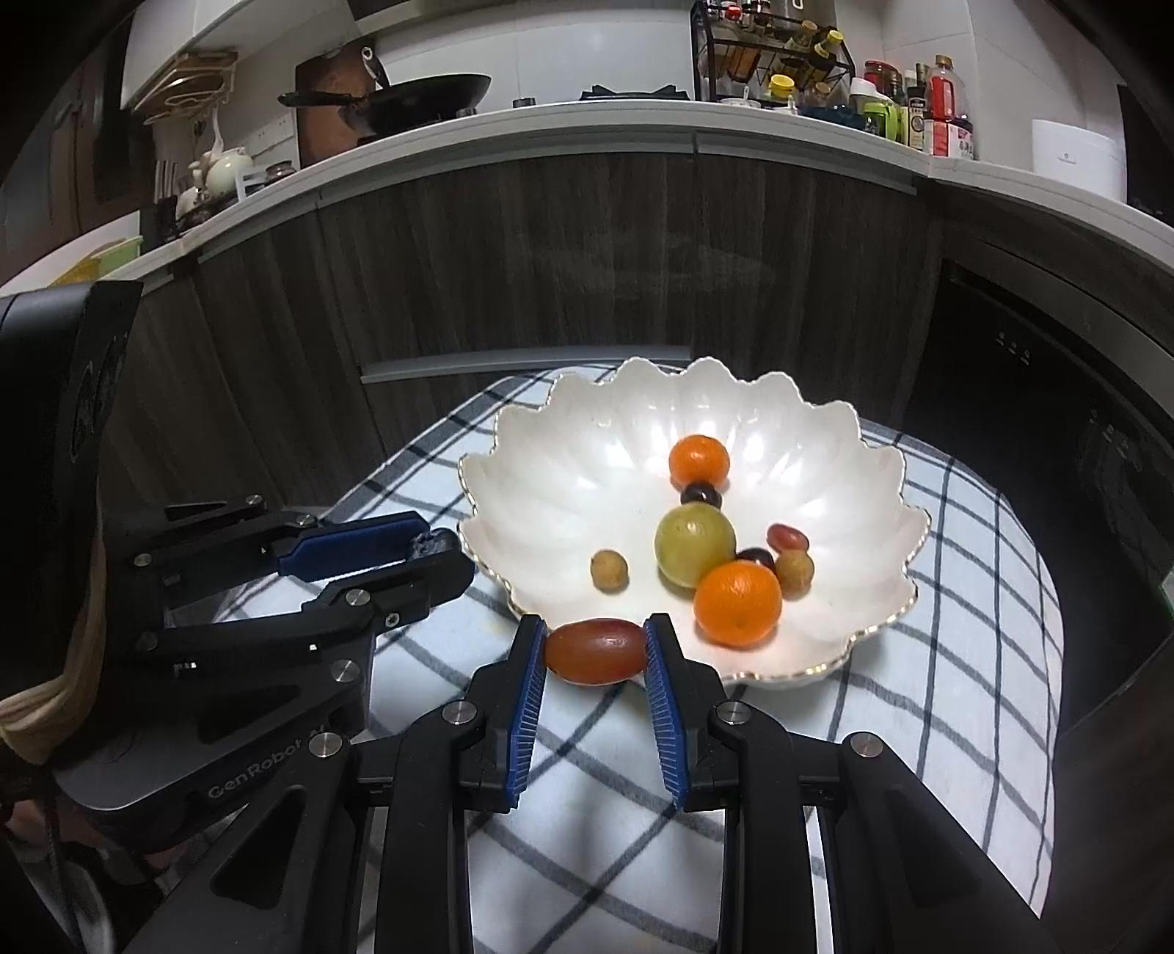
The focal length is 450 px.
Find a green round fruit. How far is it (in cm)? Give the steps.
Pixel: (695, 534)
Edge pixels: (659, 566), (725, 517)
Apparent size = √((725 - 659)² + (566 - 517)²) = 82 px
Actual size ≈ 4.5 cm
Distance from the camera = focal length · actual size / apparent size = 450 · 4.5 / 82 = 24.7 cm
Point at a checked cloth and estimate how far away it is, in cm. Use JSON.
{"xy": [593, 866], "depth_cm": 15.2}
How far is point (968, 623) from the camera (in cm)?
21.7
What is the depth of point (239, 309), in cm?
61.7
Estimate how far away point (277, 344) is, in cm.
67.6
